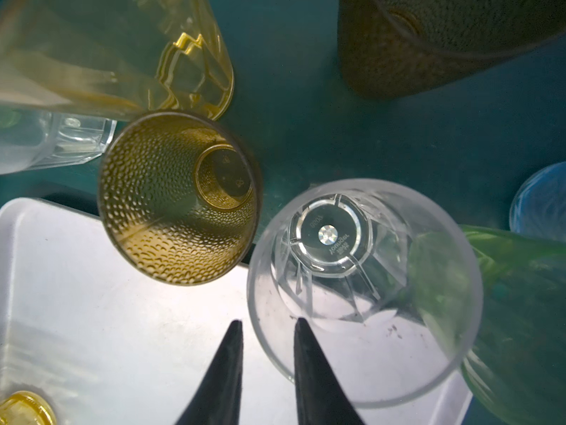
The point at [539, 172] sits 0.165 m from the camera.
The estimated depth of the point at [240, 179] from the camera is 0.173 m.
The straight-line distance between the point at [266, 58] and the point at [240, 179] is 0.080 m.
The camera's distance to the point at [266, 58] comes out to 0.162 m.
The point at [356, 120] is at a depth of 0.167 m.
